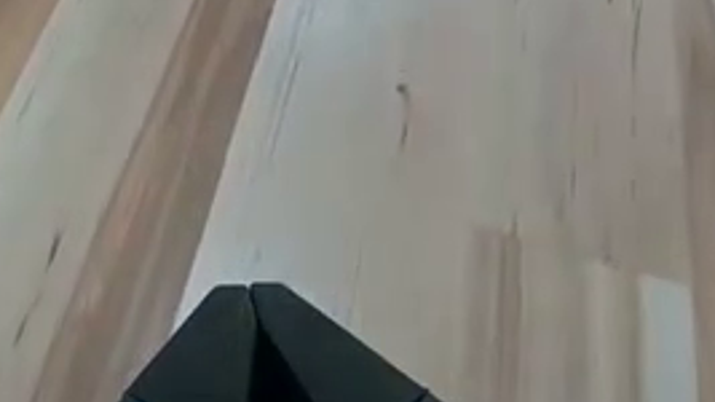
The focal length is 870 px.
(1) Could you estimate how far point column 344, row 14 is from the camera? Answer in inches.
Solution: In this image, the depth of point column 344, row 14 is roughly 7.5 in.
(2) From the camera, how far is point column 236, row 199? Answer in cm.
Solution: The distance between the lens and point column 236, row 199 is 15.9 cm.
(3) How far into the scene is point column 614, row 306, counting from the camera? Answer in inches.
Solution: Along the camera's viewing axis, point column 614, row 306 is 6.6 in out.
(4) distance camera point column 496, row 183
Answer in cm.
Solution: Point column 496, row 183 is at a depth of 17.5 cm.
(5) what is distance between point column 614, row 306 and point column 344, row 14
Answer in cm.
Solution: Measured in 3D, the distance from point column 614, row 306 to point column 344, row 14 is 8.0 cm.
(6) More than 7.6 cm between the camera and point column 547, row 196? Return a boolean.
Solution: True
